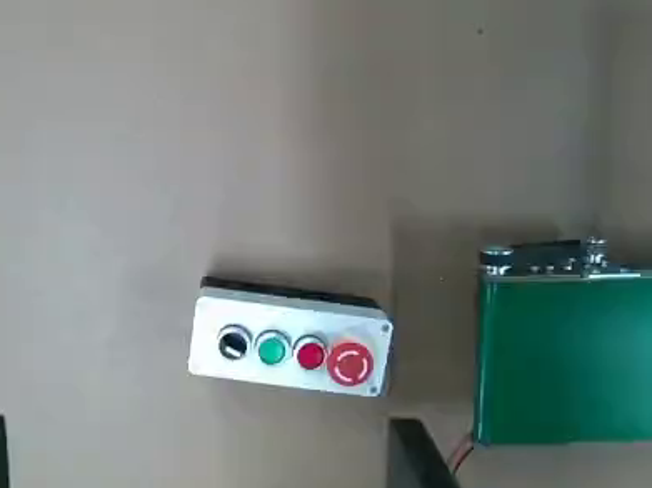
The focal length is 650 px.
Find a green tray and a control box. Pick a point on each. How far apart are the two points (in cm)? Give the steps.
Green tray: pixel (606, 352), depth ≈ 56.6 cm
Control box: pixel (257, 333), depth ≈ 55.4 cm
Gap in the image plane ≈ 30.8 cm
Depth gap = 56.6 - 55.4 = 1.2 cm
Distance = √(gap in the image plane² + depth gap²) = √(30.8² + 1.2²) = 30.8 cm
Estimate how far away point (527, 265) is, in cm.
56.2
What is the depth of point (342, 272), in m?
0.616
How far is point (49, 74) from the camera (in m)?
0.582
